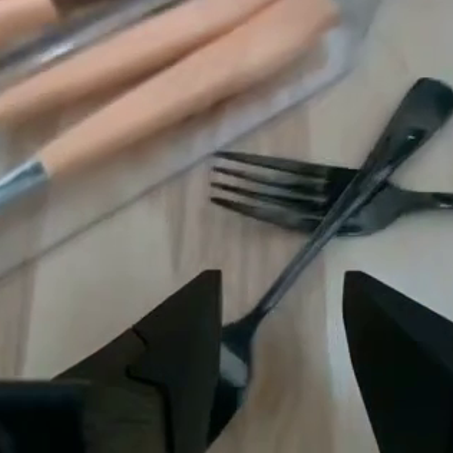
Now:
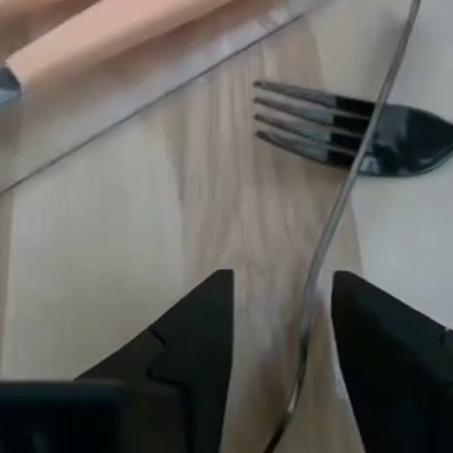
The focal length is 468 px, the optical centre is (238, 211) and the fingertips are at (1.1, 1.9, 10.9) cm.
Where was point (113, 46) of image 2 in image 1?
[129, 136]
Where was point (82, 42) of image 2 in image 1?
[106, 131]
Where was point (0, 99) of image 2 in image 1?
[33, 181]
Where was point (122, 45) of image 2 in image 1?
[136, 135]
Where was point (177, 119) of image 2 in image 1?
[178, 197]
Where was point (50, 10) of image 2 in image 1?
[82, 103]
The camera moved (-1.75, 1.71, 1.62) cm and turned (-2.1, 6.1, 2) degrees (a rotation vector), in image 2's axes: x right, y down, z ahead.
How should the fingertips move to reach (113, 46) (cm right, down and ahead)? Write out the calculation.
In image 1: (129, 136)
Lens distortion: small
Without the rotation = (129, 136) rotated by (2.1, -6.1, -2) degrees = (71, 121)
Shift in y = 121 − 46 = 75 px
Pixels from centre = 121 − 211 = -90 px
Depth = (focal length × move down − pixels from centre × move ahead) / shift = (468 × 1.71 − (-90) × 1.62) / 75 = (800.28 − (-145.8)) / 75 = 946.08 / 75 = 12.6 cm
Right of the camera = (x − centre x) × depth / focal length = (113 − 238) × 12.6 / 468 = -3.4 cm
Down from the camera = (y − centre y) × depth / focal length = (46 − 211) × 12.6 / 468 = -4.4 cm
From the fingertips = (right, down, depth) − fingertips = (-3.4, -4.4, 12.6) − (1.1, 1.9, 10.9) = (-4.5, -6.3, 1.7) cm
Between the fingers? no
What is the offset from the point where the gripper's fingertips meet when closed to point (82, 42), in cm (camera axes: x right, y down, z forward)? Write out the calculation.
In image 1: (106, 131)
Lens distortion: small
Without the rotation = (106, 131) rotated by (2.1, -6.1, -2) degrees = (46, 116)
Shift in y = 116 − 42 = 74 px
Pixels from centre = 116 − 211 = -95 px
Depth = (focal length × move down − pixels from centre × move ahead) / shift = (468 × 1.71 − (-95) × 1.62) / 74 = (800.28 − (-153.9)) / 74 = 954.18 / 74 = 12.9 cm
Right of the camera = (x − centre x) × depth / focal length = (82 − 238) × 12.9 / 468 = -4.3 cm
Down from the camera = (y − centre y) × depth / focal length = (42 − 211) × 12.9 / 468 = -4.7 cm
From the fingertips = (right, down, depth) − fingertips = (-4.3, -4.7, 12.9) − (1.1, 1.9, 10.9) = (-5.4, -6.6, 2.0) cm
Between the fingers? no
